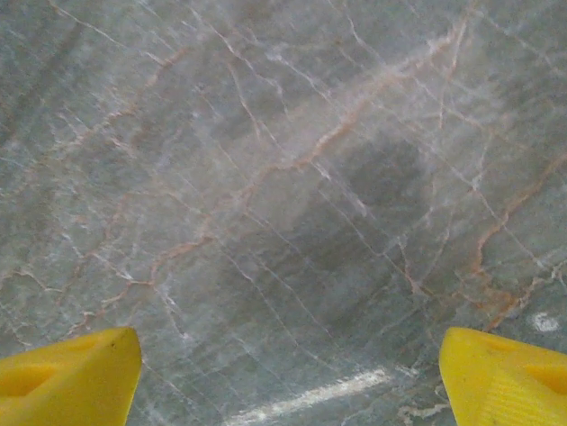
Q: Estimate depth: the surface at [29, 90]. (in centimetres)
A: ~13.6 cm
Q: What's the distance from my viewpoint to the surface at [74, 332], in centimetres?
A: ~14.2 cm
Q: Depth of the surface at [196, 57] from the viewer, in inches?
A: ~4.7 in
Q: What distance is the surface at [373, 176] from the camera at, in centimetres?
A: ~10.8 cm
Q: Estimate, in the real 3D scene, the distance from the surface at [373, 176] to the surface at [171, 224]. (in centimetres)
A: ~7.2 cm
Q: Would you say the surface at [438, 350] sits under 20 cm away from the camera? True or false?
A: true
